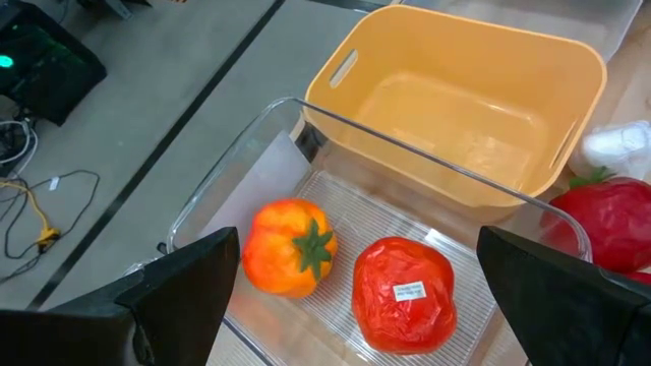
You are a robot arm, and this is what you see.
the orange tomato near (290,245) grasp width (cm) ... 6.9
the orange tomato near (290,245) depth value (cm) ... 24.7
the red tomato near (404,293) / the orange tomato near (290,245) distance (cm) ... 8.8
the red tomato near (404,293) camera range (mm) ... 215
